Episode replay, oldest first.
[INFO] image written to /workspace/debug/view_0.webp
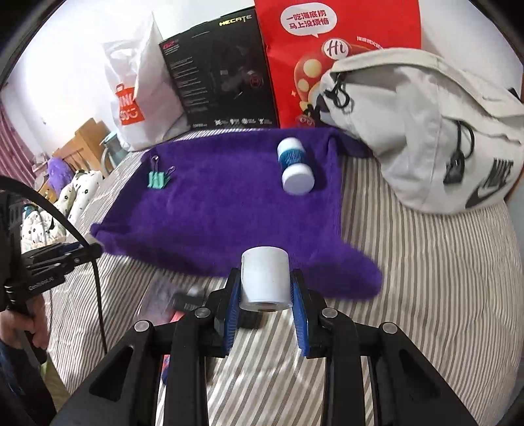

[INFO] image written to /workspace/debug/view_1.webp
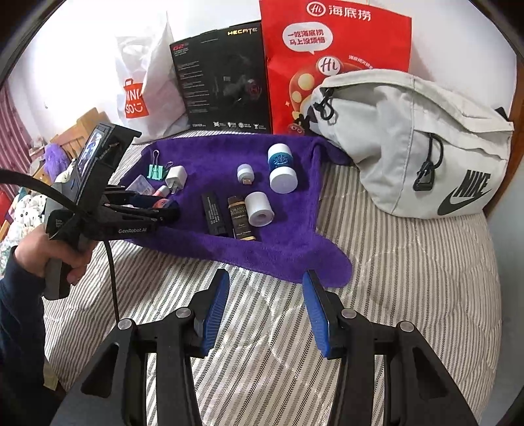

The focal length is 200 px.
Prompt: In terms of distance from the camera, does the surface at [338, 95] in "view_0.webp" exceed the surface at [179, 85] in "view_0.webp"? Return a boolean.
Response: False

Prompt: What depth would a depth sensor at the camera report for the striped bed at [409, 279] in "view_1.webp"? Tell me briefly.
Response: Somewhere near 18.2 centimeters.

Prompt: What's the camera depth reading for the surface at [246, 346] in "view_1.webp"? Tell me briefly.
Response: That's 16.3 centimeters.

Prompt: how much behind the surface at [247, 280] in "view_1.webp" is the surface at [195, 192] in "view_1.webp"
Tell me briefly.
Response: About 8.4 centimeters further away.

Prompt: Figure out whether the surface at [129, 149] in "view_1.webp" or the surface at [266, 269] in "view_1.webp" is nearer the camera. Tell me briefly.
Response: The surface at [266, 269] in "view_1.webp" is nearer.

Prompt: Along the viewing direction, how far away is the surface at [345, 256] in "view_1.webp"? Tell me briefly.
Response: Approximately 19.4 centimeters.

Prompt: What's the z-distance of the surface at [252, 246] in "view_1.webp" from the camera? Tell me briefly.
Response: About 18.7 centimeters from the camera.

